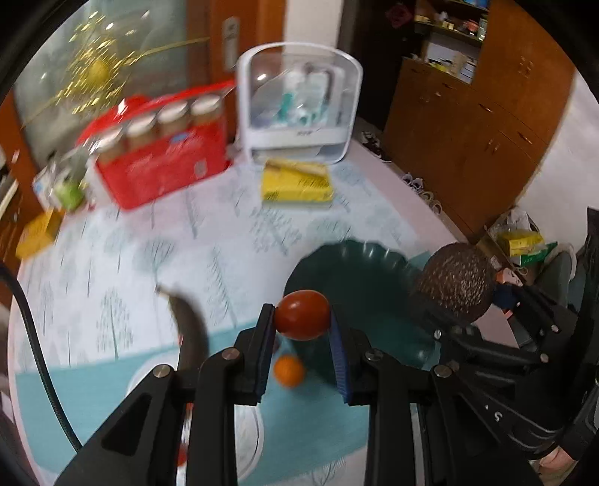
nearest to cam (point (169, 180)|point (137, 280)) = point (137, 280)
greater camera distance (point (128, 390), point (475, 184)) = point (475, 184)
estimated depth of point (181, 277) (mm) = 336
point (119, 326)/point (333, 172) closer to camera = point (119, 326)
dist point (169, 180) to point (137, 280) (mm) = 222
Euclidean distance point (333, 172) to point (128, 390) (mm) = 599
